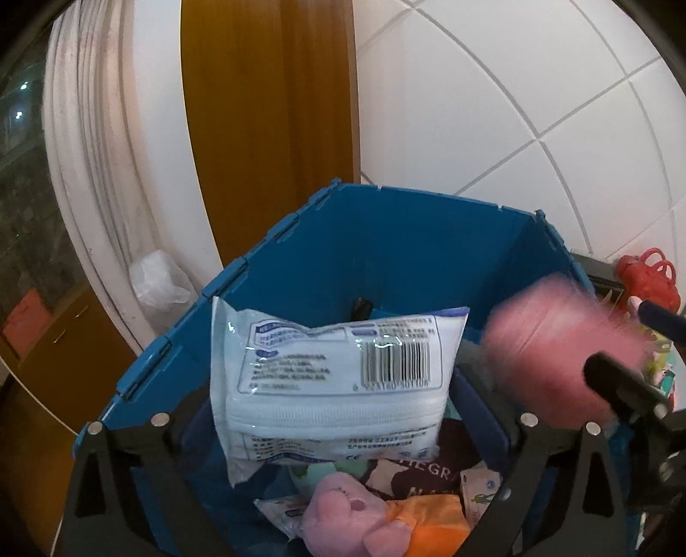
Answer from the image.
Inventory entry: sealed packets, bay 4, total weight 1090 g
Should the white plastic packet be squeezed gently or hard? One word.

Gently

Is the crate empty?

No, there are several things inside it.

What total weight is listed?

The listed total weight is 1090 g.

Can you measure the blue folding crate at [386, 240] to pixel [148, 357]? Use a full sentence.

The straight-line distance between the blue folding crate at [386, 240] and pixel [148, 357] is 44.2 cm.

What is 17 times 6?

It is 102.

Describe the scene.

A gripper holds a white plastic packet with a barcode over a blue crate containing soft toys and packets. A blurry pink object is at the right, near a second dark gripper. Behind are a white panelled wall, a brown wooden panel and a pale curtain.

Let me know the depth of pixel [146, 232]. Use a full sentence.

The distance from the camera to pixel [146, 232] is 100.0 cm.

